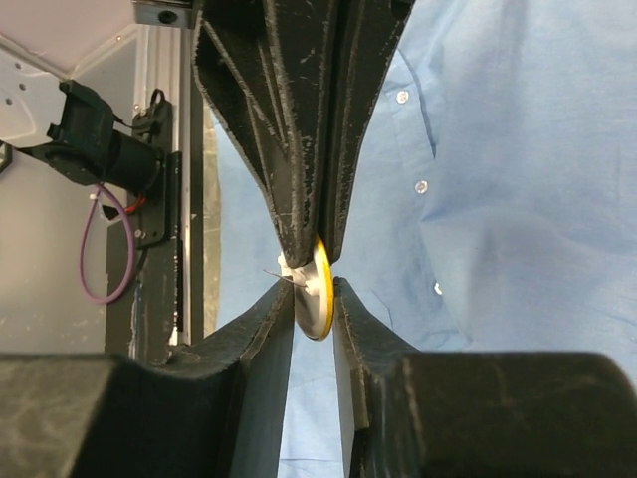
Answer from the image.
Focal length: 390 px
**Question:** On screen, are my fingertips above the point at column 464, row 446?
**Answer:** Yes.

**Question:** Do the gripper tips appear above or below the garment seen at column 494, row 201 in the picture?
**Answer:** In the picture, the gripper tips are below the garment seen at column 494, row 201.

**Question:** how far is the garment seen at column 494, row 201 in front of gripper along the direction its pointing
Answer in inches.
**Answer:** Still 4.8 in.

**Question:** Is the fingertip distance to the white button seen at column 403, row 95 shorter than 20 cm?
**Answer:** no

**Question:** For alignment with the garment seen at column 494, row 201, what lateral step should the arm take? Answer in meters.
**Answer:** Around 0.128 m to the right.

